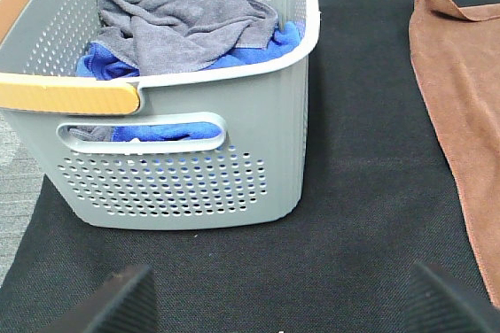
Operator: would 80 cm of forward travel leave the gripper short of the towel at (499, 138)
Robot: no
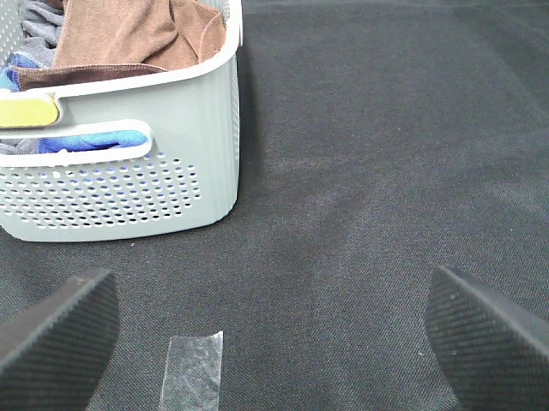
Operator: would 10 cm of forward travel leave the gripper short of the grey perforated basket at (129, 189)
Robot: yes
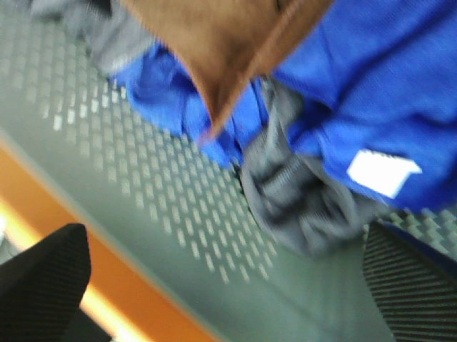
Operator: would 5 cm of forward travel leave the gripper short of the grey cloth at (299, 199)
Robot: yes
